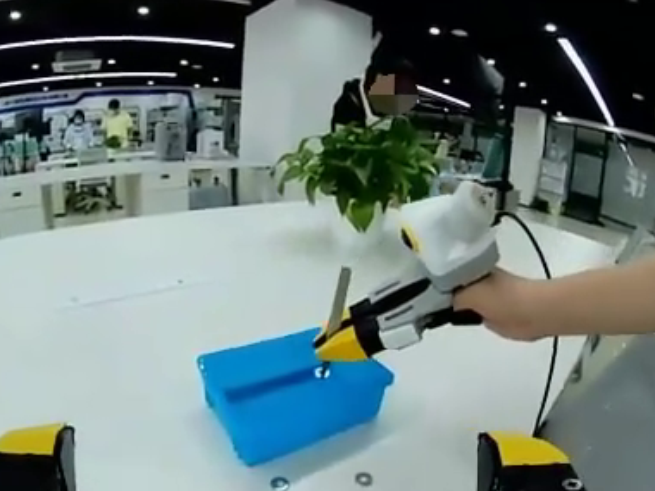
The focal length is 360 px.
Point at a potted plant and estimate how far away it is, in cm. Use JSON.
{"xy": [373, 167], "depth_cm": 75.2}
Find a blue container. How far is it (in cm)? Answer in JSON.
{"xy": [273, 405], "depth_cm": 35.6}
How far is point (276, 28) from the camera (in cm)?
295.1
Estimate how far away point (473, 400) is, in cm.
36.1
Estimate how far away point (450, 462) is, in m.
0.28
